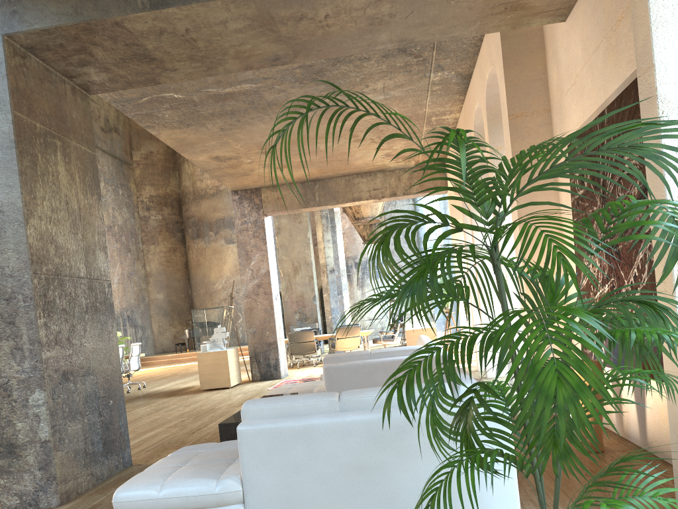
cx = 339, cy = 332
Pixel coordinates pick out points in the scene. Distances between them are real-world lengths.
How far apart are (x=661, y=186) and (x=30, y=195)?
3911 mm

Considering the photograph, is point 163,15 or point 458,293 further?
point 163,15

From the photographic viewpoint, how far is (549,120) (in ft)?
17.4

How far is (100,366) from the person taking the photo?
4.79 metres

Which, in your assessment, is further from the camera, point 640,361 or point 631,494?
point 631,494

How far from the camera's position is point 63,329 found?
14.2ft

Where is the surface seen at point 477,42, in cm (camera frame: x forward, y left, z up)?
(617, -147, 308)

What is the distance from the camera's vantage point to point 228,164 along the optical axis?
9719 millimetres

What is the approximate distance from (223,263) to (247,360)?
7.24 meters

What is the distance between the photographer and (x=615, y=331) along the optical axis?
1.56m

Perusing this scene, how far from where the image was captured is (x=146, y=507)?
2963 mm

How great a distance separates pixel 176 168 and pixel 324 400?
87.8 ft

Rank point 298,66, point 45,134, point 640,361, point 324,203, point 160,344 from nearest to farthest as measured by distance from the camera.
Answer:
1. point 640,361
2. point 45,134
3. point 298,66
4. point 324,203
5. point 160,344

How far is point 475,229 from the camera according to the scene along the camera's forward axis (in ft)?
6.22

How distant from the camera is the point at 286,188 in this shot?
1154cm

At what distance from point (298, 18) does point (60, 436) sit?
343 cm

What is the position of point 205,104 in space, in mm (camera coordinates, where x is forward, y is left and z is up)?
(7072, 1622, 2779)

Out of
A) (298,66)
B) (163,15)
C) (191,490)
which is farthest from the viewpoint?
(298,66)

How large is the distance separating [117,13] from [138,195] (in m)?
23.7

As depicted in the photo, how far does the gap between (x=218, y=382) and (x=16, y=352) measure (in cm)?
689

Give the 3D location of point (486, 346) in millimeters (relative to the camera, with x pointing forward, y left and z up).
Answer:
(1675, -426, -39)

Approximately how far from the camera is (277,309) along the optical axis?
11939 millimetres

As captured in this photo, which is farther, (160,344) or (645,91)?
(160,344)
